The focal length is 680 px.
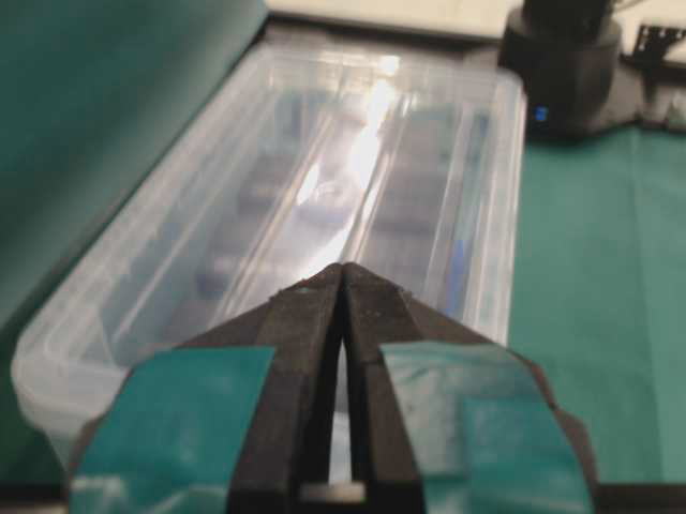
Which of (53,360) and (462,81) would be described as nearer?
(53,360)

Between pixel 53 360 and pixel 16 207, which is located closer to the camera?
pixel 53 360

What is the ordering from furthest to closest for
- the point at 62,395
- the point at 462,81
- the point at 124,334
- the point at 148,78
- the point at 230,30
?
1. the point at 230,30
2. the point at 148,78
3. the point at 462,81
4. the point at 124,334
5. the point at 62,395

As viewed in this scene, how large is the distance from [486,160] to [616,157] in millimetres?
334

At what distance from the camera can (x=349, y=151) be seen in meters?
0.494

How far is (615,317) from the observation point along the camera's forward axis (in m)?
0.520

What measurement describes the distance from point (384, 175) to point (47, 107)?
253mm

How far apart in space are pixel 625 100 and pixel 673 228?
200 millimetres

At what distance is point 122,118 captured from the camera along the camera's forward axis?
59.7 cm

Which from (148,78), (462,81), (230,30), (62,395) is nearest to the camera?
(62,395)

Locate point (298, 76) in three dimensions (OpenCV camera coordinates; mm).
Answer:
(-23, -124, 481)

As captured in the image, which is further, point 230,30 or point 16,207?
point 230,30

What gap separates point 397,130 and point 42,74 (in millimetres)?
261

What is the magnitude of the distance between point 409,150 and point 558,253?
0.580 ft

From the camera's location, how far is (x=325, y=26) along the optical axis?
2.957ft

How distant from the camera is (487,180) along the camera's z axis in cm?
39.4

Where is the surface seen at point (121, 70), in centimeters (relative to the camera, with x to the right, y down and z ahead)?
(-18.0, -15.7, 58.6)

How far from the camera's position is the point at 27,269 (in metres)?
0.501

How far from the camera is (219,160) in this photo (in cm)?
42.4

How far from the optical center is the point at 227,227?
42.5 cm

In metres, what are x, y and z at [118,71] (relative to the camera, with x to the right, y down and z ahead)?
(-0.181, -0.155, 0.581)

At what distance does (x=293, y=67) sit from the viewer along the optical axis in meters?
0.479

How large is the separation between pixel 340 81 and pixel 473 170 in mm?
115
